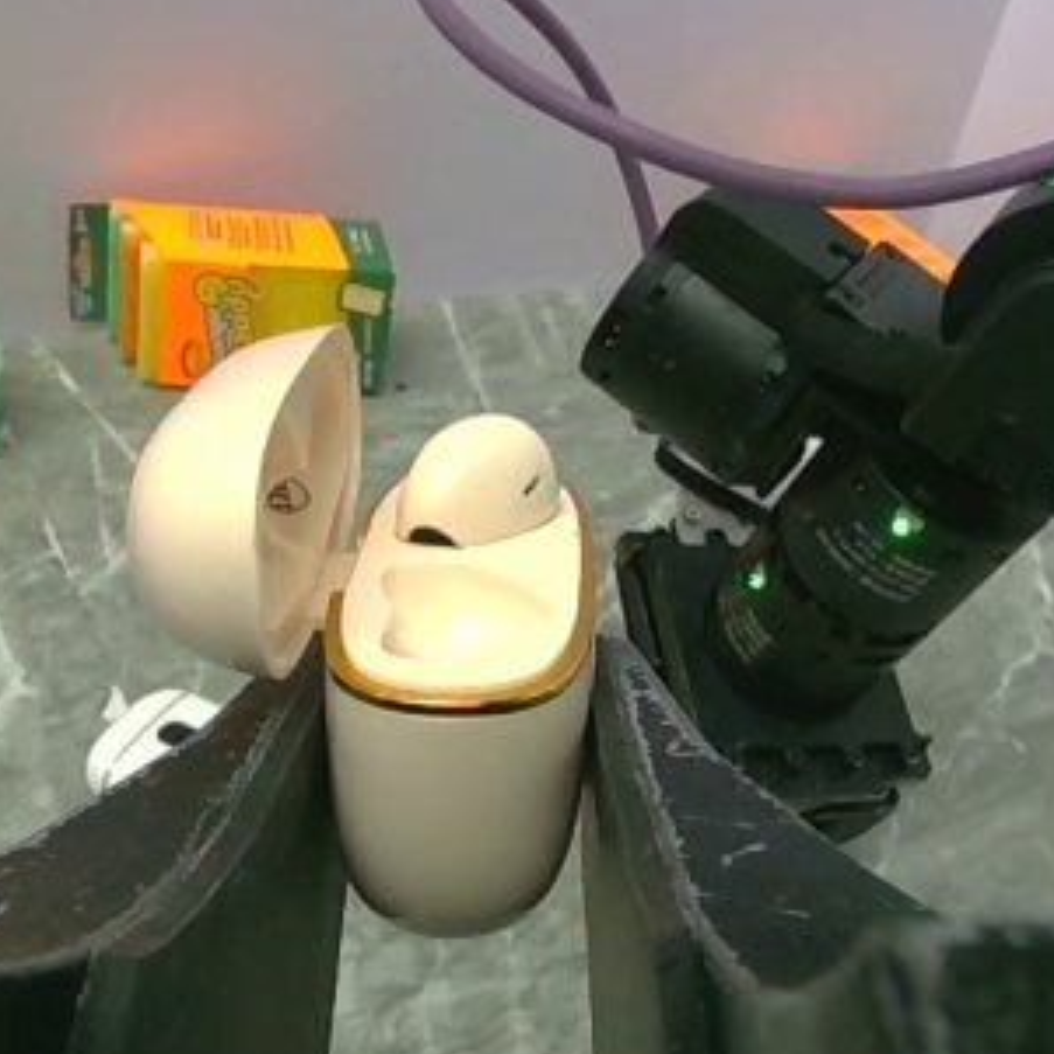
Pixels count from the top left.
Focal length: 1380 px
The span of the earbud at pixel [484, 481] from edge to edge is 0.015 m.
